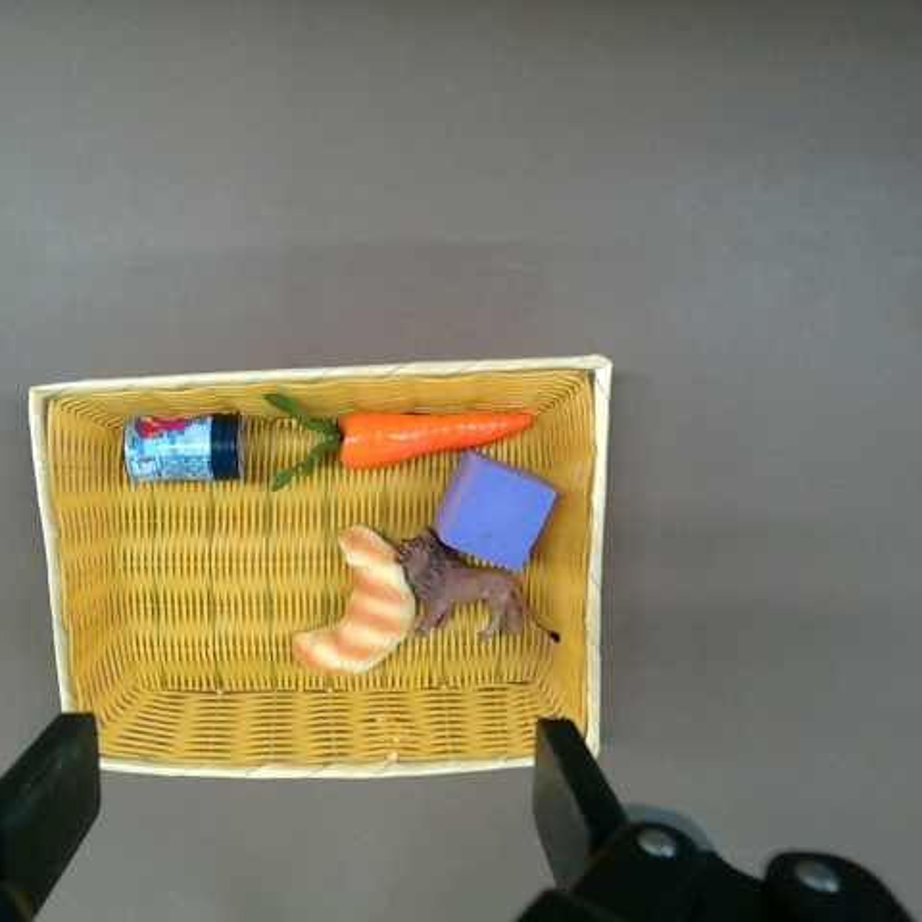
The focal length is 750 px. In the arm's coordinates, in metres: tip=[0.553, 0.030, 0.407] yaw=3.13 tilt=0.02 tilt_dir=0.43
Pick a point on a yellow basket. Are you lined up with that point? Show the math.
Yellow basket: at (183, 584)
Where the gripper would land: (364, 476)
Gap right in the picture ≈ -0.141 m
Gap up in the picture ≈ -0.084 m
Picture right, in the arm's axes = (cos(yaw), sin(yaw)) = (cos(3.13), sin(3.13)) = (-1.000, 0.012)
Picture up, in the arm's axes = (-sin(yaw), cos(yaw)) = (-0.012, -1.000)
Move = gap right * picture right + gap up * picture up = -0.141 * (-1.000, 0.012) + (-0.084) * (-0.012, -1.000) = (0.142, 0.082) m
Target = tip + move = (0.553, 0.030) + (0.142, 0.082) = (0.695, 0.112) m
Distance to move = sqrt(0.142^2 + 0.082^2) = 0.164 m
Lined up (within 0.02 m)? 0.164 >= 0.02, so no
